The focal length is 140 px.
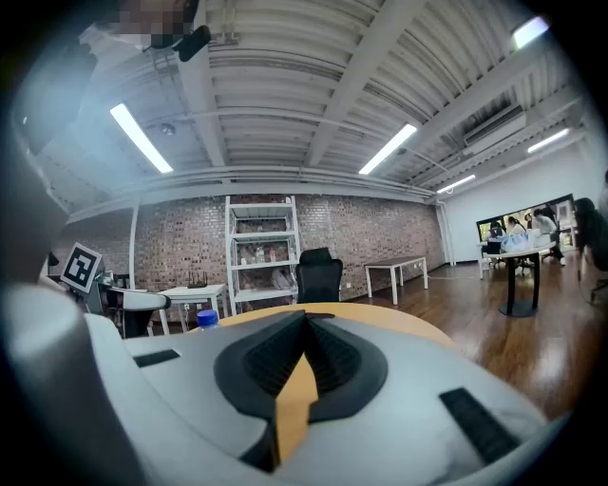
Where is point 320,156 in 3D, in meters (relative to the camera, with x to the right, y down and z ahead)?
(0.261, -1.384, 2.120)

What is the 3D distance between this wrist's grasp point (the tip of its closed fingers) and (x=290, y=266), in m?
2.388

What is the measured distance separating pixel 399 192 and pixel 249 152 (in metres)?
3.912

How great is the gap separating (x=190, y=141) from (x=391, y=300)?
428.9cm

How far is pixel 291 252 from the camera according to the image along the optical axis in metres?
2.060

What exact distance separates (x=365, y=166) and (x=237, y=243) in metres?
2.432

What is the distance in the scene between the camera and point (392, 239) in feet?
10.782

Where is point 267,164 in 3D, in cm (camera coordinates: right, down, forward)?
(-72.8, -151.9, 259.4)

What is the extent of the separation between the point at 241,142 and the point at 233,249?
171.7cm

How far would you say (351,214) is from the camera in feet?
10.012

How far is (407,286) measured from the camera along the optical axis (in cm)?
287.5

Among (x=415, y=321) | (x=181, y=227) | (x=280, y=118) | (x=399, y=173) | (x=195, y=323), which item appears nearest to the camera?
(x=415, y=321)

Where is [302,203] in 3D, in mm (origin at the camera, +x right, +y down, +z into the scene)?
(-37, -753, 2780)

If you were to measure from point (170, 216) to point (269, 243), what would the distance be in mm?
1975

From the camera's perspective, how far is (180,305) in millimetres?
1472

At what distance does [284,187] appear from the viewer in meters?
2.710

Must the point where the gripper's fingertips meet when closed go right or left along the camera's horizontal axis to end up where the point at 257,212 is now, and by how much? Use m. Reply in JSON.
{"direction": "left", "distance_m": 0.705}

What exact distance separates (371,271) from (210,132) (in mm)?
3648

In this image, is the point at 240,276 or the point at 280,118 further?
the point at 240,276

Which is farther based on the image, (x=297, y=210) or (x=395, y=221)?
(x=395, y=221)

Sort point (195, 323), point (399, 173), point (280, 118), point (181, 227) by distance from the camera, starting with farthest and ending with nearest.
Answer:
point (399, 173), point (181, 227), point (195, 323), point (280, 118)

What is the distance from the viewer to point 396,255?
3.238 meters

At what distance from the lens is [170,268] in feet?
6.462

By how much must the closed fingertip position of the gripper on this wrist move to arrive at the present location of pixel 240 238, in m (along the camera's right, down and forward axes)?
(-0.873, -0.095, 1.793)

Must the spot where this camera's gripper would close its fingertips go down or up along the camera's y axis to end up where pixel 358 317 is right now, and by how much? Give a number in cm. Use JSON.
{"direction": "down", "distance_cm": 28.6}

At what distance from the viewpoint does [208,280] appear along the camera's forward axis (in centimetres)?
213.0

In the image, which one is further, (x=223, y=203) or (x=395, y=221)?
(x=395, y=221)
